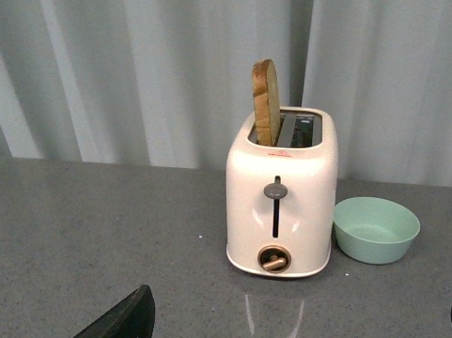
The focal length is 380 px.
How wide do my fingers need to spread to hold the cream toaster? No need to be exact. 12 cm
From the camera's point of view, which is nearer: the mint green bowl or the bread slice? The bread slice
